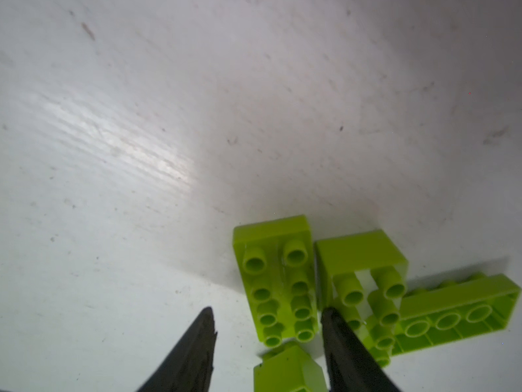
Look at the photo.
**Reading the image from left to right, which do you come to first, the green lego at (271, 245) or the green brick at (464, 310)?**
The green lego

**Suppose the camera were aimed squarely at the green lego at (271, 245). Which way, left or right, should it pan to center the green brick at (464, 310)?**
Right

